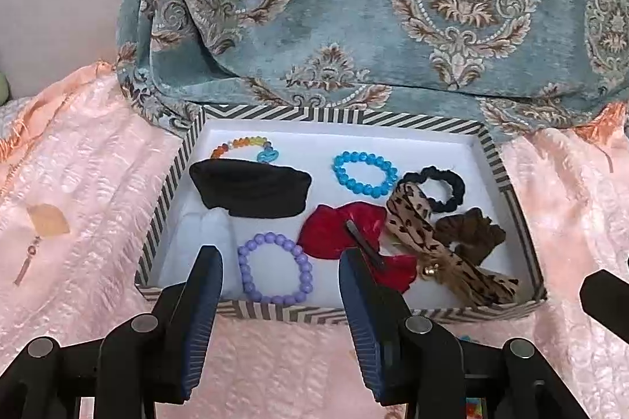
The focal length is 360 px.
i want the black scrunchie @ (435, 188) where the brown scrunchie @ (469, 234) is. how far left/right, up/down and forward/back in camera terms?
0.6 cm right, 3.8 cm down, 6.4 cm back
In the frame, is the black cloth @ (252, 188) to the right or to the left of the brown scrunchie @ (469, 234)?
left
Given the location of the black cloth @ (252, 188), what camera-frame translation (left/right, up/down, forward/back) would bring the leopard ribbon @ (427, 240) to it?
14.8 cm left, 4.3 cm up, 3.2 cm forward
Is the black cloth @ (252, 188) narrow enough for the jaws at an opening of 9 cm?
yes
